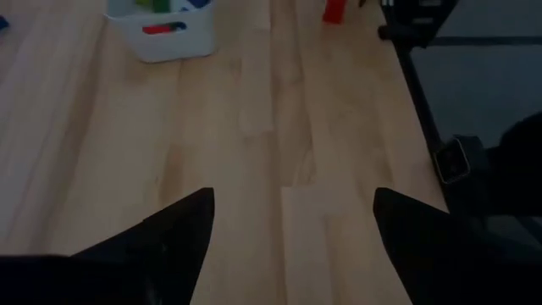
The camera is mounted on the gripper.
Report the depth value at pixel [132, 146]. Give it in centimetres. Digits only. 34.8
Which is the more faraway one, pixel [282, 269] or pixel [98, 124]? pixel [98, 124]
How far is pixel [362, 129] from where the picture was taken (centimetres)? Digits only. 36.4
